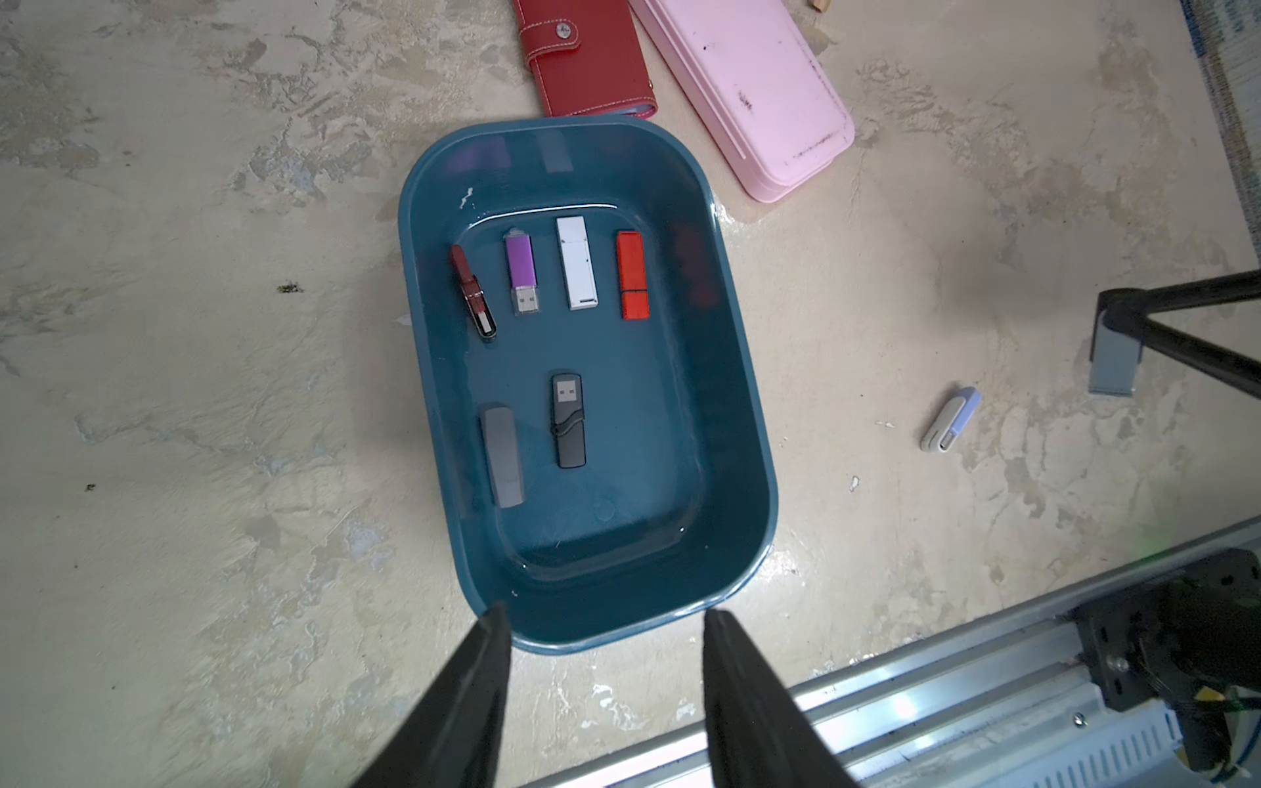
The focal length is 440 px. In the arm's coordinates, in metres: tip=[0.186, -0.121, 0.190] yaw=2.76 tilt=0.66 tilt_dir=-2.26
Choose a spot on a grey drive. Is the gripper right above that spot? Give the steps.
Grey drive: at (505, 456)
Spot straight below the gripper: (548, 523)
Error right in the picture: about -0.026 m
Error up in the picture: about 0.037 m
Picture right, in the arm's axes = (cos(yaw), sin(yaw)) = (cos(2.76), sin(2.76)) = (-0.928, 0.372)
Picture up, in the arm's axes = (-sin(yaw), cos(yaw)) = (-0.372, -0.928)
Move = error right * picture right + error up * picture up = -0.026 * (-0.928, 0.372) + 0.037 * (-0.372, -0.928) = (0.010, -0.044) m
Goal = tip + move = (0.186, -0.121) + (0.010, -0.044) = (0.196, -0.165) m
Distance to move = sqrt(0.010^2 + (-0.044)^2) = 0.045 m
Lined up (within 0.02 m)? 0.045 >= 0.02, so no
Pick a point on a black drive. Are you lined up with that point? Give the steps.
Black drive: at (569, 420)
Spot straight below the gripper: (548, 523)
Error right in the picture: about 0.011 m
Error up in the picture: about 0.056 m
Picture right, in the arm's axes = (cos(yaw), sin(yaw)) = (cos(2.76), sin(2.76)) = (-0.928, 0.372)
Picture up, in the arm's axes = (-sin(yaw), cos(yaw)) = (-0.372, -0.928)
Move = error right * picture right + error up * picture up = 0.011 * (-0.928, 0.372) + 0.056 * (-0.372, -0.928) = (-0.031, -0.048) m
Goal = tip + move = (0.186, -0.121) + (-0.031, -0.048) = (0.155, -0.169) m
Distance to move = sqrt((-0.031)^2 + (-0.048)^2) = 0.057 m
Lined up (within 0.02 m)? 0.057 >= 0.02, so no
